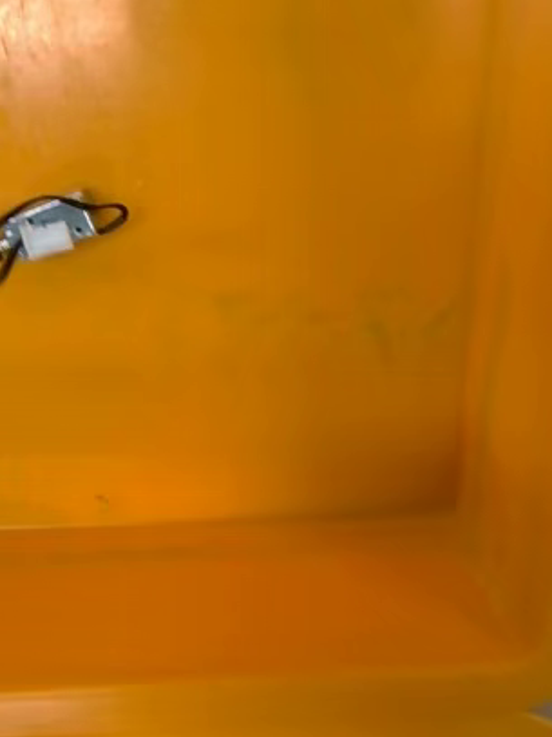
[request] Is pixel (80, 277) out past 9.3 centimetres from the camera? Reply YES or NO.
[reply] YES
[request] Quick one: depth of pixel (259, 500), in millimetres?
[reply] Measured from the camera, pixel (259, 500) is 217 millimetres away.
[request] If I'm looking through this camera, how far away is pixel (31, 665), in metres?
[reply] From the viewpoint of this photo, pixel (31, 665) is 0.164 metres away.
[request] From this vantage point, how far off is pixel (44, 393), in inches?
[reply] In this image, the depth of pixel (44, 393) is roughly 8.0 inches.
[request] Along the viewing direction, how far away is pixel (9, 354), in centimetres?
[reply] Seen from the camera, pixel (9, 354) lies at a depth of 20.0 centimetres.
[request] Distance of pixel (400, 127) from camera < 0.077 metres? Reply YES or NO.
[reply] NO
